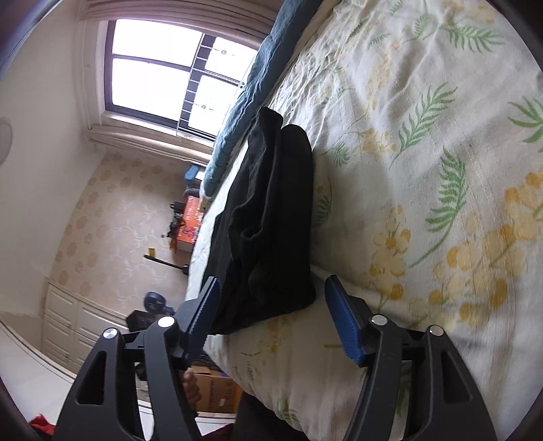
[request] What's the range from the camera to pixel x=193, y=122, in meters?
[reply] 1.897 meters
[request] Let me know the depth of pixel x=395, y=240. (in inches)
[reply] 3.7 inches
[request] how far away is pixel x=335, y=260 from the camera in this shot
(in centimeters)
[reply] 13.4 centimeters
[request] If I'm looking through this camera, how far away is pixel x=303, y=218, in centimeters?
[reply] 13.4 centimeters
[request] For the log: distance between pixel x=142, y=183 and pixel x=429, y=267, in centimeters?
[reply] 283.8 centimeters
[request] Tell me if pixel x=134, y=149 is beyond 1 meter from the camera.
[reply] yes
